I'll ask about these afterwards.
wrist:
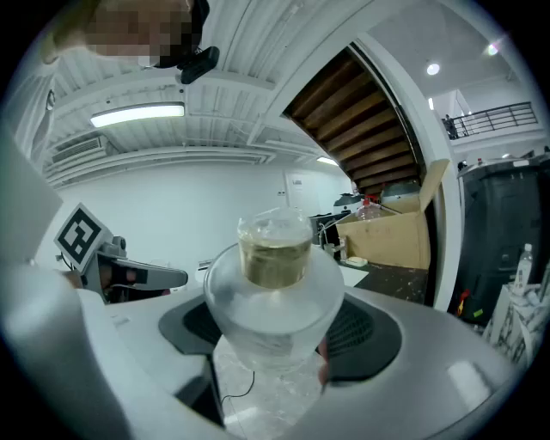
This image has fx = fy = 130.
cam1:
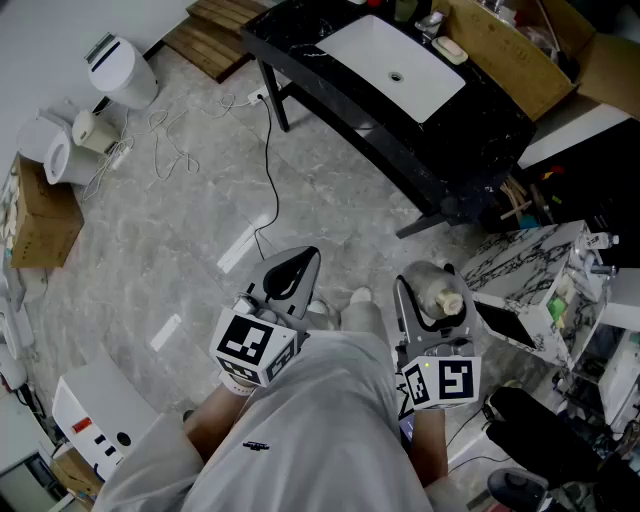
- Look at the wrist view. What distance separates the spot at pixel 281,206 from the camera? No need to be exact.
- Around 10 feet.
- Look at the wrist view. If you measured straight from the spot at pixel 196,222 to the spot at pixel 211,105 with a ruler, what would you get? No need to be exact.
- Around 6 feet.
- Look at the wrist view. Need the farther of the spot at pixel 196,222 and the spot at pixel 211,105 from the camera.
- The spot at pixel 196,222.
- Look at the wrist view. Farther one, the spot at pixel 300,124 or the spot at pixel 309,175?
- The spot at pixel 309,175.
